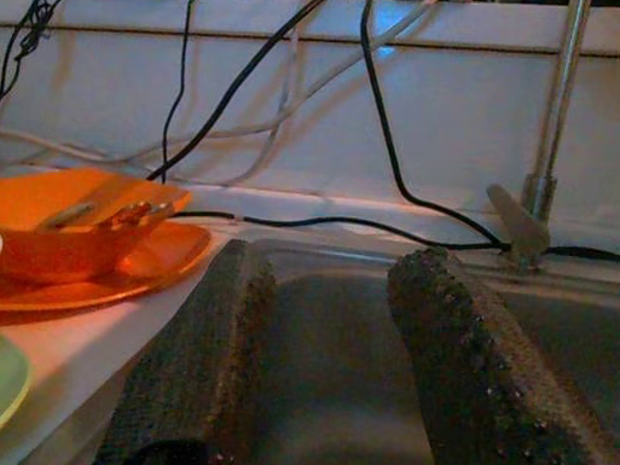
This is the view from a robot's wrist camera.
### Checking: how far is the spot at pixel <543, 230> from the spot at pixel <200, 320> in centimetres? Round it.
40 cm

### What depth would a depth sensor at the camera report for the spot at pixel <114, 262> in centimetres? Round it.
37 cm

### How far is it from the spot at pixel <219, 307> over to the spot at pixel <10, 346> in centimetres? Round it.
23 cm

